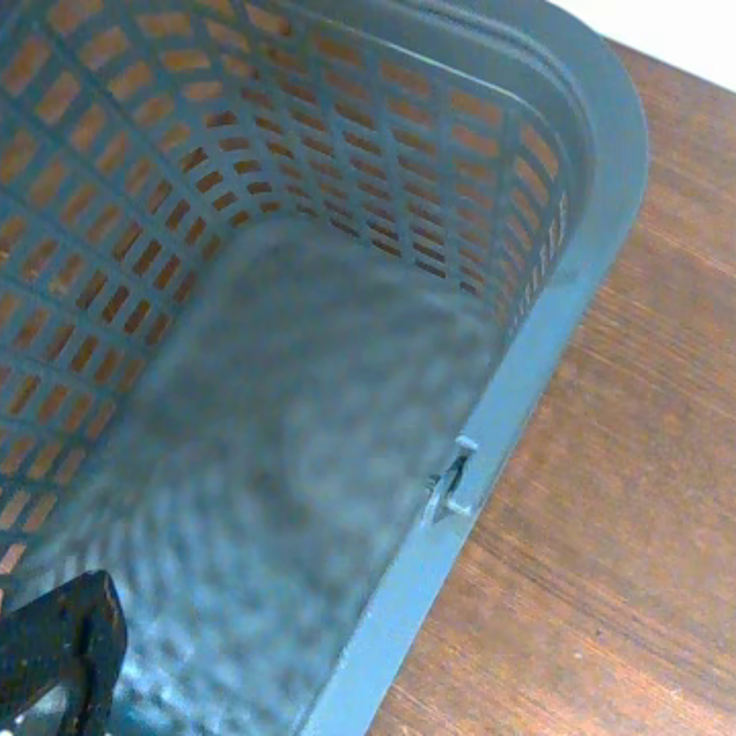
1. In the direction the gripper is pointing, how far off is the grey basket located at (x=72, y=154), in millimetres? Number only.
266
2. Relative to the TCP, is the grey basket located at (x=72, y=154) off to the right? Write 1 for yes and 0 for no.
0
3. Relative to the claw's center line in the wrist camera, how far up or down is the grey basket located at (x=72, y=154), in millimetres? Number only. Count up as positive.
25
